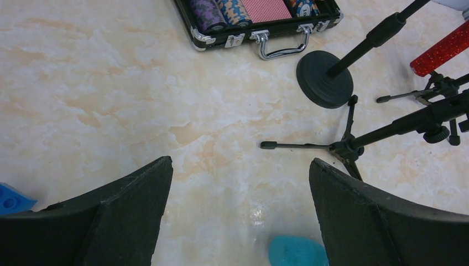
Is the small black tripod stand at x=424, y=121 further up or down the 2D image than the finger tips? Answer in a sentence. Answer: In the 2D image, the small black tripod stand at x=424, y=121 appears further up.
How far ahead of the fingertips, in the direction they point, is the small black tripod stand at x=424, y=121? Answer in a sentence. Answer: The gripper's remaining advance to be level with the small black tripod stand at x=424, y=121 is 8.4 centimetres.
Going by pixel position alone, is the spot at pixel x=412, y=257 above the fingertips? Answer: No.
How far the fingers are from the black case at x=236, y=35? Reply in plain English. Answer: Straight-line range from the fingertips to the black case: 25.6 centimetres.
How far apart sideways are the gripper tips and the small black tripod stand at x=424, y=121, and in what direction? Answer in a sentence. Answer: Seen from the wrist camera, the small black tripod stand at x=424, y=121 is offset from the fingertips by 19.1 centimetres right.
